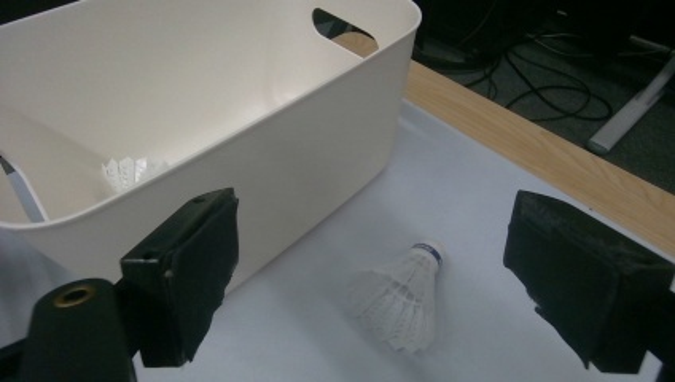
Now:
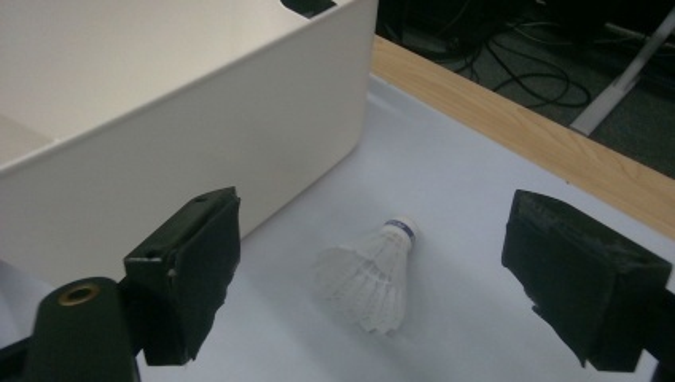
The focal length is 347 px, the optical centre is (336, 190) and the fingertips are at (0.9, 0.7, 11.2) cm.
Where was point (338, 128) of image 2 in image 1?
[370, 154]
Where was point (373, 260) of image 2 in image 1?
[406, 285]
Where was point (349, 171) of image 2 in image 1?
[377, 193]
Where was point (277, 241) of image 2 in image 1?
[308, 260]
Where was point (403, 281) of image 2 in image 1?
[432, 304]
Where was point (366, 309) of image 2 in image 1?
[395, 328]
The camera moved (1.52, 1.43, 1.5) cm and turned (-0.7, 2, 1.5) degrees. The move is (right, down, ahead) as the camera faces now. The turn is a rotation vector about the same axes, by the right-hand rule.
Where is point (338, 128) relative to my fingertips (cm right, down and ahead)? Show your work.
In image 1: (370, 154)
Lens distortion: small
Without the rotation = (370, 154) rotated by (0.7, -2, -1.5) degrees = (357, 149)
Disparity in y = 149 - 128 = 21 px
Pixels from centre = 149 - 190 = -41 px
Depth = (focal length * move down - pixels from centre * move ahead) / disparity = (347 * 1.43 - (-41) * 1.5) / 21 = (496.21 - (-61.5)) / 21 = 557.71 / 21 = 26.6 cm
Right of the camera = (x - centre x) * depth / focal length = (338 - 336) * 26.6 / 347 = 0.2 cm
Down from the camera = (y - centre y) * depth / focal length = (128 - 190) * 26.6 / 347 = -4.8 cm
Offset = (right, down, depth) - fingertips = (0.2, -4.8, 26.6) - (0.9, 0.7, 11.2) = (-0.7, -5.5, 15.4) cm
If I closed now, would that point be between the fingertips? no
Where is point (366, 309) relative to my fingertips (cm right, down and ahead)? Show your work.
In image 1: (395, 328)
Lens distortion: small
Without the rotation = (395, 328) rotated by (0.7, -2, -1.5) degrees = (386, 321)
Disparity in x = 386 - 366 = 20 px
Pixels from centre = 386 - 336 = 50 px
Depth = (focal length * move right - pixels from centre * move ahead) / disparity = (347 * 1.52 - 50 * 1.5) / 20 = (527.44 - 75) / 20 = 452.44 / 20 = 22.6 cm
Right of the camera = (x - centre x) * depth / focal length = (366 - 336) * 22.6 / 347 = 2.0 cm
Down from the camera = (y - centre y) * depth / focal length = (309 - 190) * 22.6 / 347 = 7.8 cm
Offset = (right, down, depth) - fingertips = (2.0, 7.8, 22.6) - (0.9, 0.7, 11.2) = (1.1, 7.1, 11.4) cm
If I closed now, would that point be between the fingertips? no
